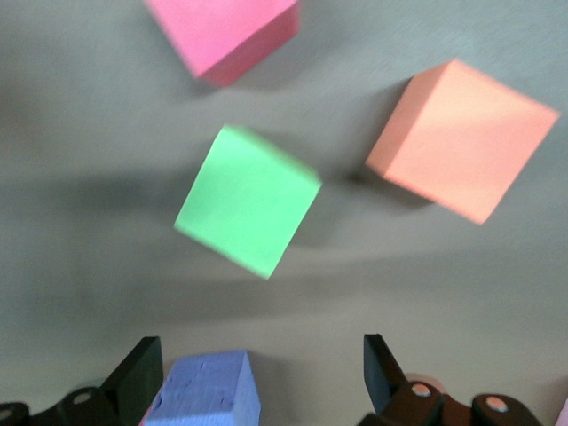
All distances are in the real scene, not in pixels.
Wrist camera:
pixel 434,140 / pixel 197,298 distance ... 19.7 centimeters.
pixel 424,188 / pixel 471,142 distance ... 3.1 centimeters.
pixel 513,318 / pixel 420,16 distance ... 22.1 centimeters.
